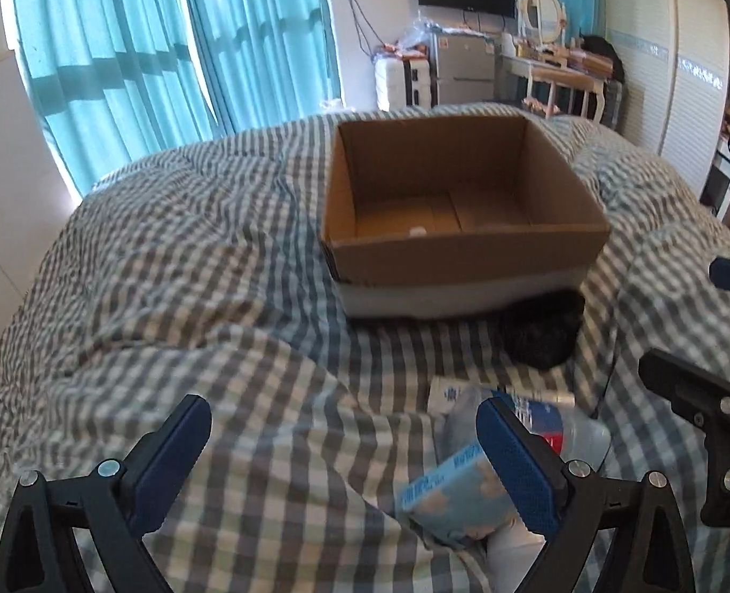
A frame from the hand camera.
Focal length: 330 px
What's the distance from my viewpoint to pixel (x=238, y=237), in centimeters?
about 34.6 cm
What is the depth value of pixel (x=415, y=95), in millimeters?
about 1651 mm
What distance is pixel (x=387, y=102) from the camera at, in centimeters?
about 170.1 cm
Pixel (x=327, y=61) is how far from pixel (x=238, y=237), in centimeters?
about 216.0 cm
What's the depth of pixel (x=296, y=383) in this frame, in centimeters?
about 21.1 cm
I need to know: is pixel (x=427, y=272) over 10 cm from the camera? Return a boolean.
true
